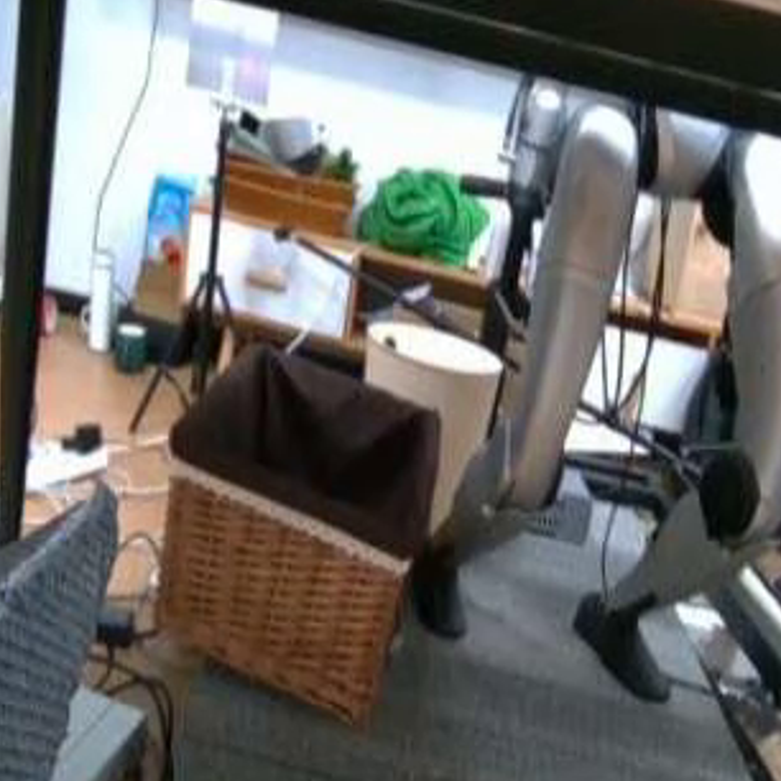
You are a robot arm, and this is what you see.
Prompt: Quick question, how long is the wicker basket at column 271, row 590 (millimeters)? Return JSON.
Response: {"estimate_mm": 290}

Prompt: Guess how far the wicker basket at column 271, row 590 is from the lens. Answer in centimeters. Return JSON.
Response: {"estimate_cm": 100.8}

